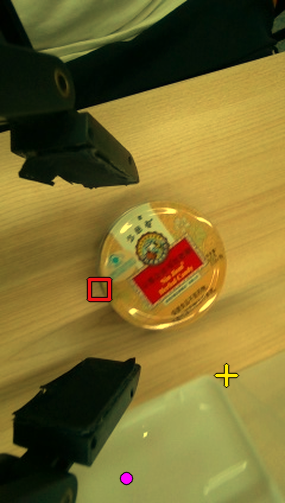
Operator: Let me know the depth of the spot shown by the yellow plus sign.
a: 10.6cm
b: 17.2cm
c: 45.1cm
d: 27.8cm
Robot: b
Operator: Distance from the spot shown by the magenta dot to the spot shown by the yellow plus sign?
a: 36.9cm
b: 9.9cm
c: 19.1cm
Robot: b
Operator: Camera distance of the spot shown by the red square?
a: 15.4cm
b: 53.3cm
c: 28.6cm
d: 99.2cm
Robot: a
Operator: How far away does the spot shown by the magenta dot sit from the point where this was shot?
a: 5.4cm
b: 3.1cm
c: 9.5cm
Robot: c
